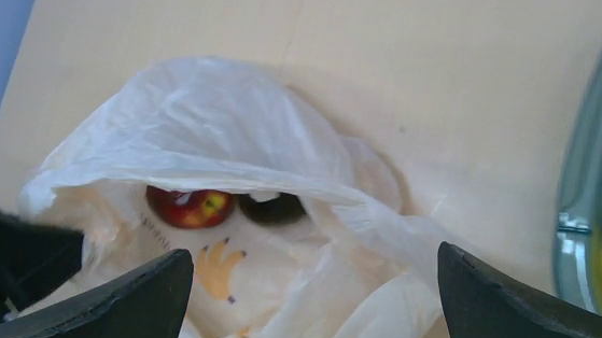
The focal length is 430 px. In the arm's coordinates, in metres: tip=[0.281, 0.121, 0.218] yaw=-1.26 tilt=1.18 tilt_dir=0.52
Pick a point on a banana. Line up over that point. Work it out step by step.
Banana: pixel (212, 269)
Going straight down, the gripper lands at: (432, 282)
Offset right in the image ≈ -0.211 m
Offset up in the image ≈ 0.020 m
Image right, in the arm's axes = (cos(yaw), sin(yaw)) = (cos(-1.26), sin(-1.26)) = (0.306, -0.952)
Image up, in the arm's axes = (-sin(yaw), cos(yaw)) = (0.952, 0.306)
Move = offset right * image right + offset up * image up = -0.211 * (0.306, -0.952) + 0.020 * (0.952, 0.306) = (-0.046, 0.207) m
Target = tip + move = (0.281, 0.121) + (-0.046, 0.207) = (0.235, 0.328) m
Length of the move = sqrt((-0.046)^2 + 0.207^2) = 0.212 m
Lined up before the move (within 0.02 m)? 0.212 >= 0.02, so no
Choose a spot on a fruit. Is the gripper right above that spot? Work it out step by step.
Fruit: pixel (203, 208)
Going straight down, the gripper lands at: (432, 282)
Offset right in the image ≈ -0.202 m
Offset up in the image ≈ 0.074 m
Image right, in the arm's axes = (cos(yaw), sin(yaw)) = (cos(-1.26), sin(-1.26)) = (0.306, -0.952)
Image up, in the arm's axes = (-sin(yaw), cos(yaw)) = (0.952, 0.306)
Move = offset right * image right + offset up * image up = -0.202 * (0.306, -0.952) + 0.074 * (0.952, 0.306) = (0.009, 0.215) m
Target = tip + move = (0.281, 0.121) + (0.009, 0.215) = (0.290, 0.336) m
Length of the move = sqrt(0.009^2 + 0.215^2) = 0.215 m
Lined up (within 0.02 m)? 0.215 >= 0.02, so no
